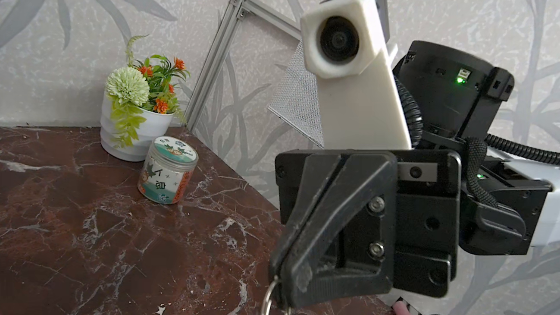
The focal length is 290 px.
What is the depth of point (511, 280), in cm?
59.6
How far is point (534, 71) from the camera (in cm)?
54.6
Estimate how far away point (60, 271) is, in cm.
34.0
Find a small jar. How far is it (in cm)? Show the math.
Position in the image: (170, 162)
Edge pixels: (153, 200), (179, 140)
Apparent size = √((179 − 153)² + (200 − 140)²) = 65 px
True size ≈ 11.2 cm
Depth = focal length × true size ÷ apparent size = 290 × 11.2 ÷ 65 = 50.0 cm
